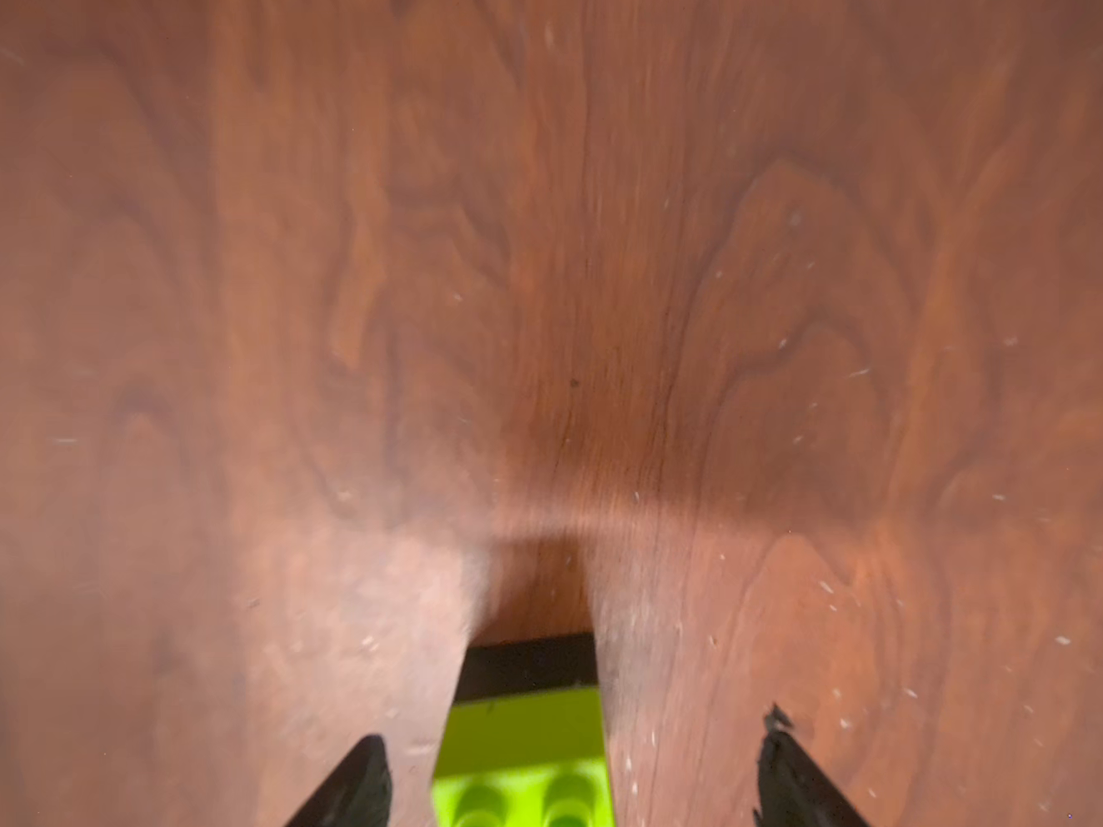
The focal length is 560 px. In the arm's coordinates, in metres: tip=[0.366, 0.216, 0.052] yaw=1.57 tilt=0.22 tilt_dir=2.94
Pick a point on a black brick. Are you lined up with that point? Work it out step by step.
Black brick: pixel (527, 667)
Going straight down, the gripper lands at: (592, 748)
Offset right in the image: about -0.013 m
Offset up in the image: about -0.001 m
Image right, in the arm's axes = (cos(yaw), sin(yaw)) = (cos(1.57), sin(1.57)) = (0.001, 1.000)
Image up, in the arm's axes = (-sin(yaw), cos(yaw)) = (-1.000, 0.001)
Move = offset right * image right + offset up * image up = -0.013 * (0.001, 1.000) + (-0.001) * (-1.000, 0.001) = (0.001, -0.013) m
New position = tip + move = (0.366, 0.216) + (0.001, -0.013) = (0.367, 0.203) m
Distance to move = sqrt(0.001^2 + (-0.013)^2) = 0.013 m
Lined up (within 0.02 m)? 0.013 < 0.02, so yes
